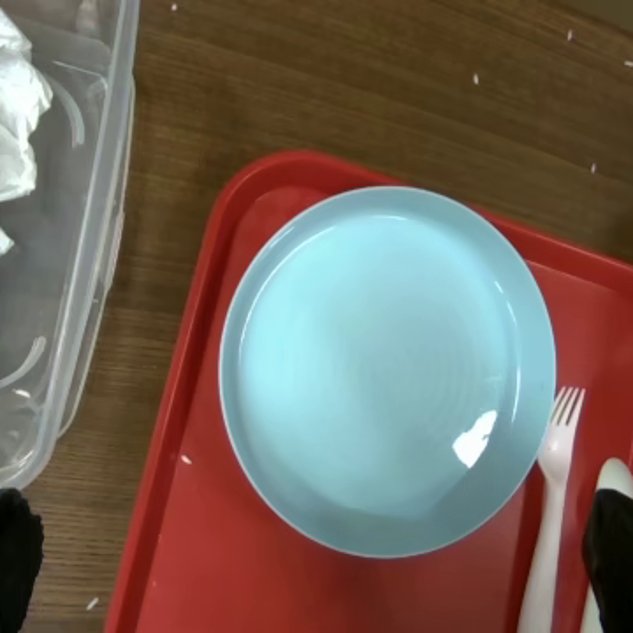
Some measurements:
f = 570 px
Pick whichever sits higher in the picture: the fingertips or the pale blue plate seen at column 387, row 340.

The pale blue plate seen at column 387, row 340

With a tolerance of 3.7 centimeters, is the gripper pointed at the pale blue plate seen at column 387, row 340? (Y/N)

N

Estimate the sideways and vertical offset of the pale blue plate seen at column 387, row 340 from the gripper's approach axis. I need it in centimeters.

Right: 4.0 centimeters and down: 7.2 centimeters

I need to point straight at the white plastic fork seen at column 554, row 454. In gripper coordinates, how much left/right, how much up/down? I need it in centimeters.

Right: 14.0 centimeters and down: 14.2 centimeters

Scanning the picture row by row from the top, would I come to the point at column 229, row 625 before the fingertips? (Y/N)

N

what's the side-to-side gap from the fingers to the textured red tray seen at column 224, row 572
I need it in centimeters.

Left: 4.2 centimeters

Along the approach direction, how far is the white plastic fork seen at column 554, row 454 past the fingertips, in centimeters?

18.9 centimeters

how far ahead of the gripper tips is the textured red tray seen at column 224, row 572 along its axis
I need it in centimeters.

12.3 centimeters

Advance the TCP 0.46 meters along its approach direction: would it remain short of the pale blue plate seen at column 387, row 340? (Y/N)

N

